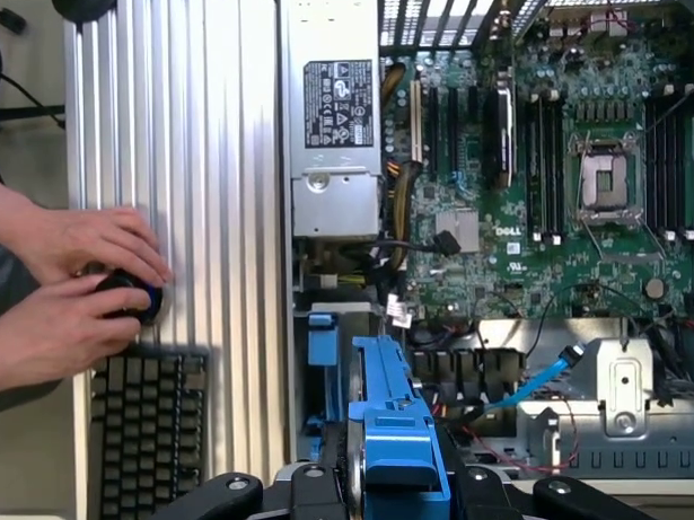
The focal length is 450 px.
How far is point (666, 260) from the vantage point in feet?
1.522

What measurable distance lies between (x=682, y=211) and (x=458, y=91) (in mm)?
264

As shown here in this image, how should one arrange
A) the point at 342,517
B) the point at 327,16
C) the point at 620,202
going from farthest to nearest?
the point at 620,202, the point at 327,16, the point at 342,517

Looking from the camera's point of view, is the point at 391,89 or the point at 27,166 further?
the point at 27,166

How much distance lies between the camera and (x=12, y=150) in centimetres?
142.7

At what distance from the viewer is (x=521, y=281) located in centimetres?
47.0

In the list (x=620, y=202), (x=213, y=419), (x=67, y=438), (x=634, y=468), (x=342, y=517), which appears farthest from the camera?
(x=67, y=438)

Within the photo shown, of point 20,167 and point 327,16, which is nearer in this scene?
point 327,16

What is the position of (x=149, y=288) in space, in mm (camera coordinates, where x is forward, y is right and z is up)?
(474, -212, -30)

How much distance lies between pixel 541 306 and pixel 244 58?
16.82 inches

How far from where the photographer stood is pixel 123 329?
434 mm

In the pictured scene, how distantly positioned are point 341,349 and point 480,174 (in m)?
0.247

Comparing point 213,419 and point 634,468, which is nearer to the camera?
point 634,468

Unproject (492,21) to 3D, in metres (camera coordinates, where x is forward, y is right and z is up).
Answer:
(0.422, 0.138, 0.226)

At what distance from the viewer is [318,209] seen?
1.082 feet

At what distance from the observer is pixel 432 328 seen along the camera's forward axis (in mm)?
478

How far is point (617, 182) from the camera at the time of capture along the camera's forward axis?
463mm

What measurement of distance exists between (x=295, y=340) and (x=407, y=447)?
266 millimetres

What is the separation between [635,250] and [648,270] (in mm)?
24

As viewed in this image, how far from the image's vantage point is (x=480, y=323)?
0.483 meters

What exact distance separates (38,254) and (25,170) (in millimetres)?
1276

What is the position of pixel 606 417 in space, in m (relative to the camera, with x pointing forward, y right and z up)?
(0.384, 0.228, -0.139)

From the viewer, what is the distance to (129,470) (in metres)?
0.469
